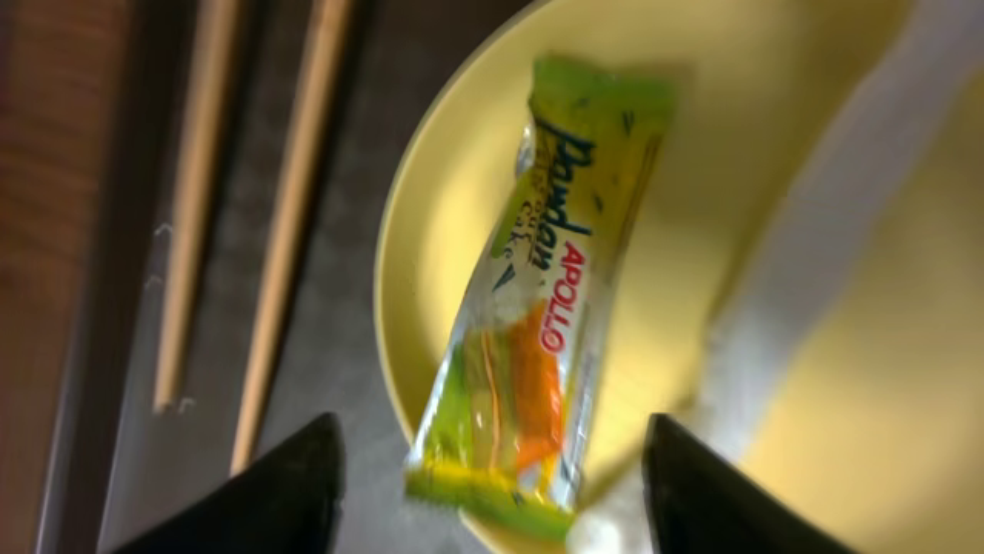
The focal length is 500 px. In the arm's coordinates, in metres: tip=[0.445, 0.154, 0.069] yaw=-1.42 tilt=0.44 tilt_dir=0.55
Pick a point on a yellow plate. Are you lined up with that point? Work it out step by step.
Yellow plate: pixel (869, 448)
Spot straight below the gripper: (520, 387)
Offset right in the image ~ 0.101 m
Offset up in the image ~ -0.015 m
Image right, in the arm's axes = (cos(yaw), sin(yaw)) = (cos(-1.42), sin(-1.42)) = (0.150, -0.989)
Image up, in the arm's axes = (-sin(yaw), cos(yaw)) = (0.989, 0.150)
Move = offset right * image right + offset up * image up = 0.101 * (0.150, -0.989) + (-0.015) * (0.989, 0.150) = (0.000, -0.102) m
Target = tip + move = (0.445, 0.154) + (0.000, -0.102) = (0.445, 0.052) m
Distance to move = sqrt(0.000**2 + (-0.102)**2) = 0.102 m
Lined up (within 0.02 m)? 0.102 >= 0.02, so no
